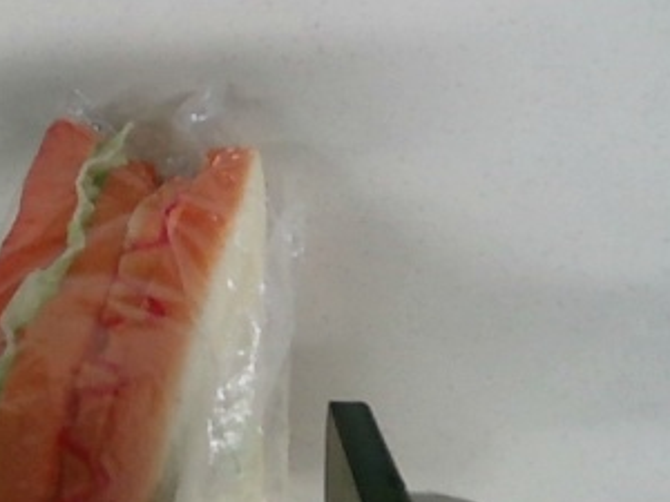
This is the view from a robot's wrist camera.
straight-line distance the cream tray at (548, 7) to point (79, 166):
4.4 inches
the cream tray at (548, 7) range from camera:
7.7 inches
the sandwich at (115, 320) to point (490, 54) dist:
4.1 inches
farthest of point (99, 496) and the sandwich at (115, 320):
The sandwich at (115, 320)
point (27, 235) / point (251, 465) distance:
2.5 inches
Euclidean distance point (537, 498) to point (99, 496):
5.4 inches
